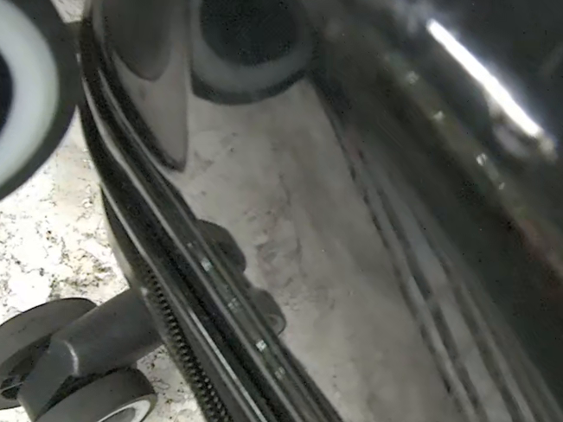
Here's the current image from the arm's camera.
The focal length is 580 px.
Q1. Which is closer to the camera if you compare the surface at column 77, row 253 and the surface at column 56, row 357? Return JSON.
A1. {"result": "surface at column 56, row 357"}

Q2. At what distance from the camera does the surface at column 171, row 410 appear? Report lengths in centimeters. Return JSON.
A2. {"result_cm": 29.7}

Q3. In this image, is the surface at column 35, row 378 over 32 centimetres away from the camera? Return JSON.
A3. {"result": false}

